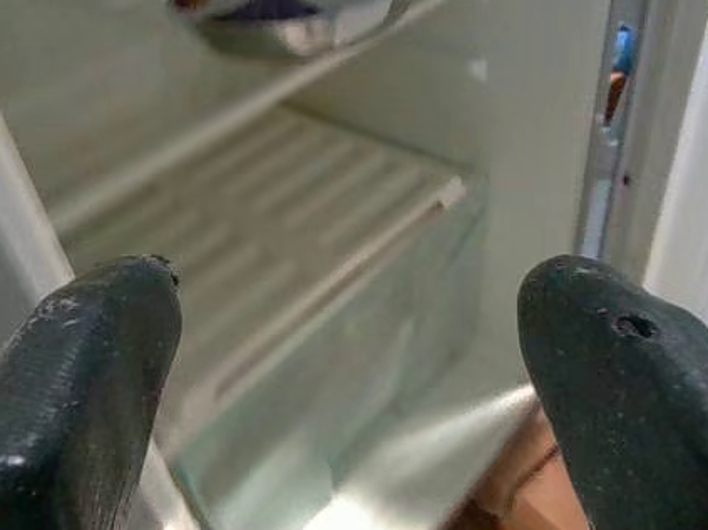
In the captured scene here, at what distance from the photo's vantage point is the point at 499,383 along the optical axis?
2.401 feet

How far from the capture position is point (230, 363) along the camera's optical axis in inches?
17.41

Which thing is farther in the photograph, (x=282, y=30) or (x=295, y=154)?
(x=295, y=154)

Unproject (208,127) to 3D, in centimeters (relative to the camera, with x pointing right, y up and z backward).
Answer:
(-7.9, 7.4, -35.7)

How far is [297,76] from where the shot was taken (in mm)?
395

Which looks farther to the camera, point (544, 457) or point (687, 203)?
point (544, 457)

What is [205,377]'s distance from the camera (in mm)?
432

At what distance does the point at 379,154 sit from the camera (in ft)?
2.025

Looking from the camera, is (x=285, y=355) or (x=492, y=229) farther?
(x=492, y=229)

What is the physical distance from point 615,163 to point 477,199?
0.126 meters

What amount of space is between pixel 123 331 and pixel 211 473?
1.380ft

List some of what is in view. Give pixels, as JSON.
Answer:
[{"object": "wire shelf", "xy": [271, 211]}]

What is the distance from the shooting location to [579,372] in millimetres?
87

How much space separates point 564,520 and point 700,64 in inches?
17.78

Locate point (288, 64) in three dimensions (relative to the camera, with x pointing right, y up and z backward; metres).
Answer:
(-0.039, 0.119, -0.394)

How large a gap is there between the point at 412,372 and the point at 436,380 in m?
0.050

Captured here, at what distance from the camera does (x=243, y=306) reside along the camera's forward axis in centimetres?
47.9

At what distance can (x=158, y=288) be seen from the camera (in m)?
0.092
